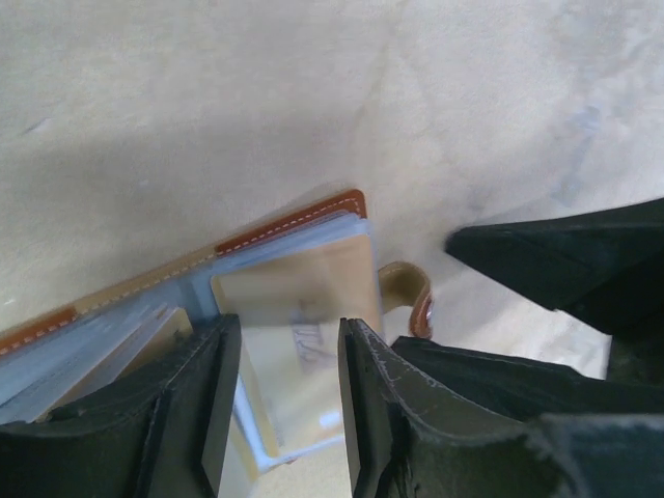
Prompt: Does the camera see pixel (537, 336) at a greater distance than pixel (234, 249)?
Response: Yes

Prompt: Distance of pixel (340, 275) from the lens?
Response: That's 0.153 m.

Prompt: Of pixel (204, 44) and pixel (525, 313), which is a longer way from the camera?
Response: Pixel (525, 313) is more distant.

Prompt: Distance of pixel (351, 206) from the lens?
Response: Roughly 0.166 m.

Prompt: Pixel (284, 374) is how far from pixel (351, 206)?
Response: Somewhere around 0.065 m.

